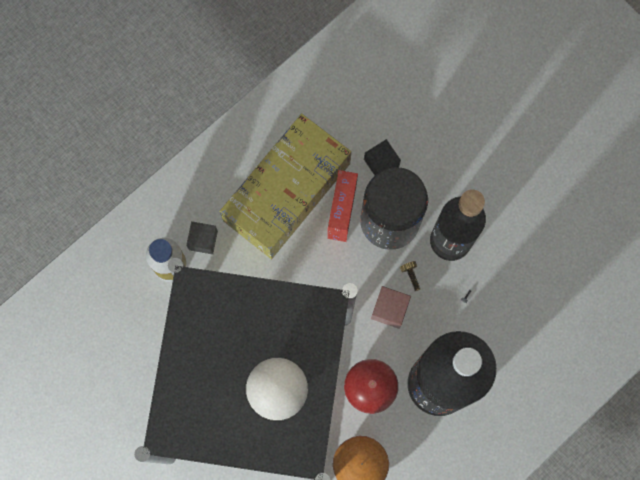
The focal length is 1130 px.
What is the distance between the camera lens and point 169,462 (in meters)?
1.50

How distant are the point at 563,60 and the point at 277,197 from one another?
0.48 m

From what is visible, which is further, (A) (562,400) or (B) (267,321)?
(A) (562,400)

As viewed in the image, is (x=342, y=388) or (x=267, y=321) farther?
(x=342, y=388)

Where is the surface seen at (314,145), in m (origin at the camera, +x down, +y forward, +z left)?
(-0.131, 1.567, 0.008)

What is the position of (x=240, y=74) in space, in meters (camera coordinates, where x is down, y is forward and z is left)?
(-0.369, 2.522, 0.177)

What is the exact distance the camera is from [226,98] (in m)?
2.51

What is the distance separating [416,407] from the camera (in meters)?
1.56

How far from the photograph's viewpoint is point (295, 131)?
1.57m

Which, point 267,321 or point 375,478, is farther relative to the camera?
point 375,478

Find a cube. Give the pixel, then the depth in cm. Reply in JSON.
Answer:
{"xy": [381, 157], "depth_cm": 159.4}

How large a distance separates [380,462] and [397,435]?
0.255ft

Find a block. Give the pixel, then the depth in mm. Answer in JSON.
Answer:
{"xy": [202, 237], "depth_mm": 1572}

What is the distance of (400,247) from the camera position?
1595 millimetres

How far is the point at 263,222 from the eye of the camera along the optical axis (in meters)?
1.54

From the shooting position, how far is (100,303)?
62.54 inches

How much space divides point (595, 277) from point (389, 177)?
0.35 metres

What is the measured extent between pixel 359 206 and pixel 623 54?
45.3 centimetres

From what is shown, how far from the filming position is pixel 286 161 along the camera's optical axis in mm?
1562
